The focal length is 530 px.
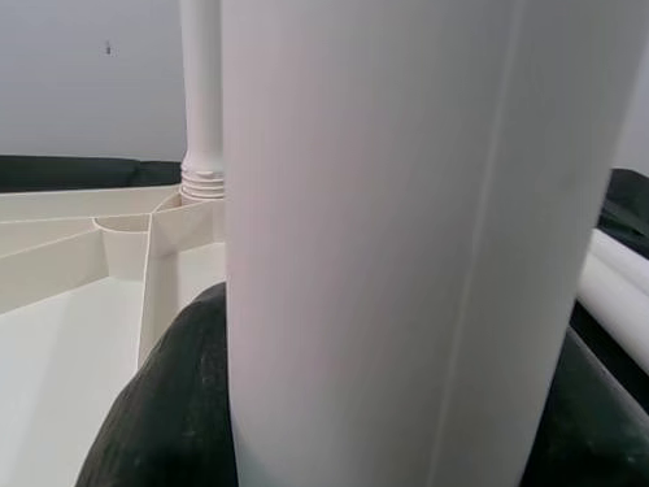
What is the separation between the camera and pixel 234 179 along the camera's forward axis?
0.060 m

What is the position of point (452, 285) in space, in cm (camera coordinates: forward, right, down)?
(5.9, 1.4, 0.5)

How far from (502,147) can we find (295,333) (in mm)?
29

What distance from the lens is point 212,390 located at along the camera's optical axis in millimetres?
60

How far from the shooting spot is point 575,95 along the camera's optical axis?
54 mm

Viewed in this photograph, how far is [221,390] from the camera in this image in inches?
2.40

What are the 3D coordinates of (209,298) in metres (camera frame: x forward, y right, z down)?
(0.070, -0.015, 0.007)

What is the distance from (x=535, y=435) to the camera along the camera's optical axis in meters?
0.060

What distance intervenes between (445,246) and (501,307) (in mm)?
11

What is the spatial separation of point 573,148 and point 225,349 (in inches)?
1.79

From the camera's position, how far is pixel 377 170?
55 millimetres

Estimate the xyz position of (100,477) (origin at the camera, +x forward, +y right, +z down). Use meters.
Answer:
(0.053, -0.023, 0.024)

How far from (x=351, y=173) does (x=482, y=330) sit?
24 mm

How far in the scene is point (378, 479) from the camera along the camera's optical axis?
56 mm

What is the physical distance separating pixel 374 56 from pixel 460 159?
0.013 meters

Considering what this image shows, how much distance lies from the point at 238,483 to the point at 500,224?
0.142ft

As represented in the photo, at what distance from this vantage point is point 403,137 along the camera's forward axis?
0.053m

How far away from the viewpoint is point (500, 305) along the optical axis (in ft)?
0.201
